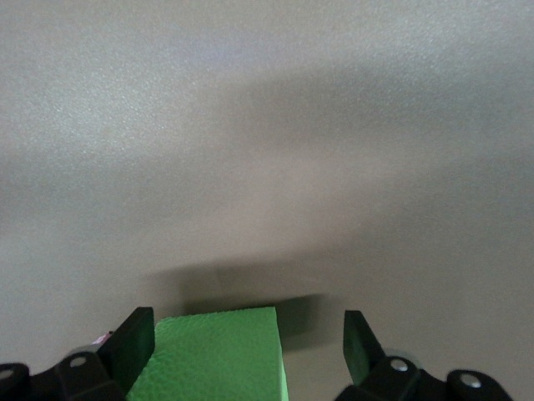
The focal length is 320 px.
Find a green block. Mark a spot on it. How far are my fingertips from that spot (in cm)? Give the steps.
Where the fingertips would meet: pixel (249, 326), depth ≈ 16.4 cm
Green block: pixel (221, 355), depth ≈ 13.2 cm
Ahead = object depth - fingertip depth = 13.2 - 16.4 = -3.2 cm
Right of the fingertips ≈ -0.9 cm
Down from the fingertips ≈ 0.0 cm
Straight-line distance = √(ahead² + right² + down²) = √((-3.2)² + (-0.9)² + 0.0²) = 3.3 cm
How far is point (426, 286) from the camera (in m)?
0.162
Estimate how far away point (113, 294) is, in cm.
16.4
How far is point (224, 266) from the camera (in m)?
0.159
